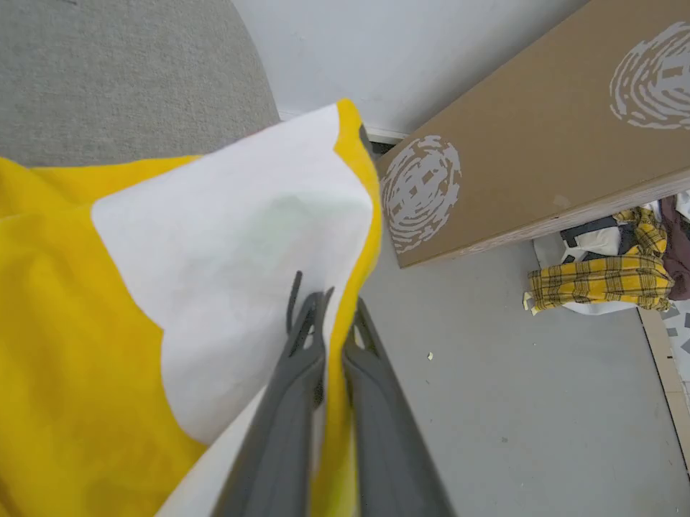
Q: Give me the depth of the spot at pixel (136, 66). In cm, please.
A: 18.3 centimetres
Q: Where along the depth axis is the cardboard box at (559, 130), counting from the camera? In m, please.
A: 0.402 metres
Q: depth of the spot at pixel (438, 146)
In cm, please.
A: 56.6 centimetres
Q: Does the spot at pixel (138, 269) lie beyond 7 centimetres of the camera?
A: yep
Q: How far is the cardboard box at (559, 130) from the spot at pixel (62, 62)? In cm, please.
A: 45.0 centimetres
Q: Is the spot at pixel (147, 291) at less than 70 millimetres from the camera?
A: nope
